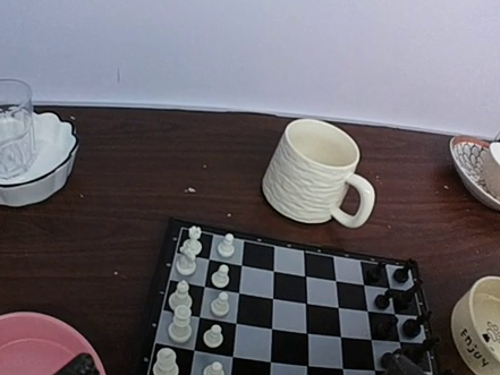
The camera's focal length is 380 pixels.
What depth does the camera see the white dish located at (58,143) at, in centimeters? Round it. About 43 cm
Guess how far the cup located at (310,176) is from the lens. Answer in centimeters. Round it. About 40 cm
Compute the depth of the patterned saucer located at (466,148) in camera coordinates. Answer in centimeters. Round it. About 63 cm
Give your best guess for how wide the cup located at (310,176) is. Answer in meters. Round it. About 0.12 m
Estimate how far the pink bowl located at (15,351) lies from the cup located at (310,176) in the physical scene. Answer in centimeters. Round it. About 33 cm
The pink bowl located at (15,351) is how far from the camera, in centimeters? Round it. About 25 cm
